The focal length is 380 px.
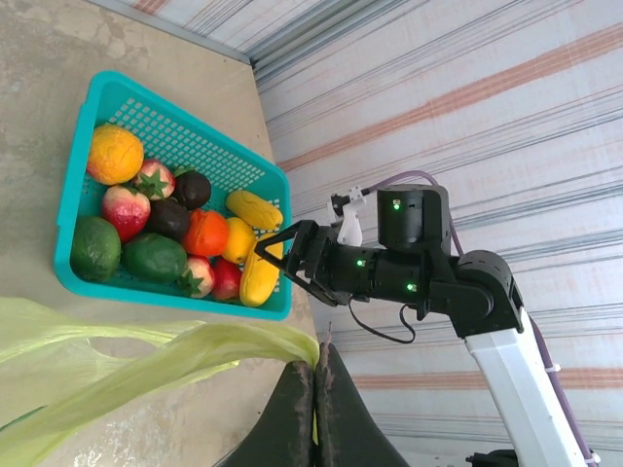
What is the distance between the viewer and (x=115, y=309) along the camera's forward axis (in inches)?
19.07

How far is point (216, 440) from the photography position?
0.566m

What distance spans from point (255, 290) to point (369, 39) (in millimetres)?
556

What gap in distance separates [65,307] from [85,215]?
0.110 metres

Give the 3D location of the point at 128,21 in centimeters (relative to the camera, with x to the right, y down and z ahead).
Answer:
(-28.8, -33.7, 60.5)

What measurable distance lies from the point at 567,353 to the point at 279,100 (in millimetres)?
770

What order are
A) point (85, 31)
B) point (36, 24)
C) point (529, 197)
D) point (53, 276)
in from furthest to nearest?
point (529, 197)
point (85, 31)
point (36, 24)
point (53, 276)

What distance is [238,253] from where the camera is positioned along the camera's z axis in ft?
1.989

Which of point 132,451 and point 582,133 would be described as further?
point 582,133

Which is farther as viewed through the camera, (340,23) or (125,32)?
(340,23)

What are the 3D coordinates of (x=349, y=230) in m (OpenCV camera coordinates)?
(0.051, -0.001, 0.462)

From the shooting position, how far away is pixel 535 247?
654 millimetres

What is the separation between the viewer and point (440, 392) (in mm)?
767

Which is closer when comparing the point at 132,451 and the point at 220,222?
the point at 132,451

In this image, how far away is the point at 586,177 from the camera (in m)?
0.607

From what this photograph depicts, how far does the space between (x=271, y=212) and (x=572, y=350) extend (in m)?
0.564

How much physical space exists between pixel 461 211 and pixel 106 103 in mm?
605

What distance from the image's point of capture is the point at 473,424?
738 millimetres

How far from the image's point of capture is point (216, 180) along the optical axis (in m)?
0.649

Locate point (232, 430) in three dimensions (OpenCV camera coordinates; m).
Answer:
(-0.119, 0.314, 0.593)

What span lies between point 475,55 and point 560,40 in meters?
0.127

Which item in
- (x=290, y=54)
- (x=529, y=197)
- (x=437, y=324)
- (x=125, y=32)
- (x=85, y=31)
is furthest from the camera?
(x=290, y=54)

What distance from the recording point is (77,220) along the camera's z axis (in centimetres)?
43.1
